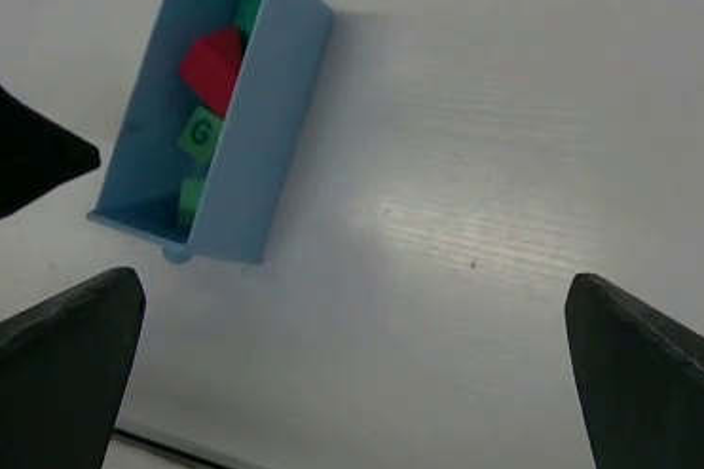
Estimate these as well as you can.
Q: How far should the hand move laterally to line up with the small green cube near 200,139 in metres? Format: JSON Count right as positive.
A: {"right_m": -0.104}
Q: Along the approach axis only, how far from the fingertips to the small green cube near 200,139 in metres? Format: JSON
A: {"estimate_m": 0.231}
